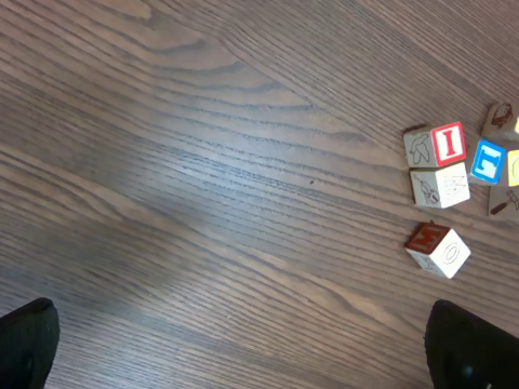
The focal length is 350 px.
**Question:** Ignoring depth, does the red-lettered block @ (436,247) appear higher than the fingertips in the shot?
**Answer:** yes

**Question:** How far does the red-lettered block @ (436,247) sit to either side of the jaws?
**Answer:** 15.7 centimeters to the right

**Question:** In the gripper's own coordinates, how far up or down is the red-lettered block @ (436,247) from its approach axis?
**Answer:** 8.5 centimeters down

